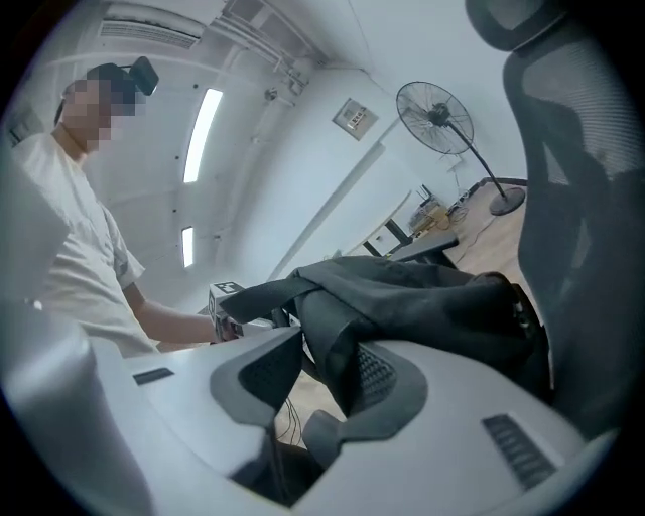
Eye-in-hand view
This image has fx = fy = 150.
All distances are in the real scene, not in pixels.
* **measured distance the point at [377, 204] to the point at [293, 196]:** 1.47 m
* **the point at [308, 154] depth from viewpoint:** 2.23 m
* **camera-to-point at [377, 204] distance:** 2.21 m
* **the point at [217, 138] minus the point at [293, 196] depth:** -0.99 m
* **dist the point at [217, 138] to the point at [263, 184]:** 1.23 m
